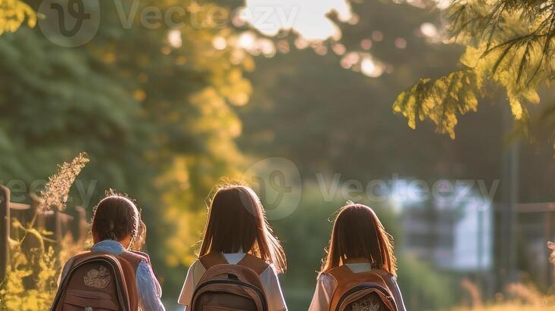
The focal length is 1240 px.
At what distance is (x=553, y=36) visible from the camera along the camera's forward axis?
6.41m

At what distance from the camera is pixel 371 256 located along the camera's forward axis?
674 centimetres

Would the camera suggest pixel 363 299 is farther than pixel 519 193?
No

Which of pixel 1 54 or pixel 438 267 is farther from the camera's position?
pixel 438 267

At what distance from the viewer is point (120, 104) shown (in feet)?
82.0

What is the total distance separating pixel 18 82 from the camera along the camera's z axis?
2363cm

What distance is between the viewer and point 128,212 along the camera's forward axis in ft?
22.1

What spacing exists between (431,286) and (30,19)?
37.3 metres

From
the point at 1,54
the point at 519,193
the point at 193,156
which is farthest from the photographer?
the point at 519,193

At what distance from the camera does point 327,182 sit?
2257 inches

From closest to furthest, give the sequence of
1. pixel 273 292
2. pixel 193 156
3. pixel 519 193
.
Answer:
pixel 273 292
pixel 193 156
pixel 519 193

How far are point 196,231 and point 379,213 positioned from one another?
2403cm

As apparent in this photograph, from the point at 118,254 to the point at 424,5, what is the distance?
171 ft

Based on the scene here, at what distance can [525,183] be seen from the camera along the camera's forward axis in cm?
5228

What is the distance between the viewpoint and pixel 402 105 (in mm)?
6996

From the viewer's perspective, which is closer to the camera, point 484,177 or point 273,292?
point 273,292

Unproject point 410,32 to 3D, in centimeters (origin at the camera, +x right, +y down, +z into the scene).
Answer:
(623, -580, 5898)

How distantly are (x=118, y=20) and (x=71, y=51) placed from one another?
1839mm

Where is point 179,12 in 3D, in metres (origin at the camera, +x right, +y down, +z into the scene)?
(-1.88, -2.72, 23.66)

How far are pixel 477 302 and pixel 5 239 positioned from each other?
1091 centimetres

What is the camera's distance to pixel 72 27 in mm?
24981

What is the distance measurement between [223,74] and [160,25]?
8.54ft

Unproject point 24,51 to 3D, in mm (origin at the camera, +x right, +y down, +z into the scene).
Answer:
(-4864, -1994, 23719)
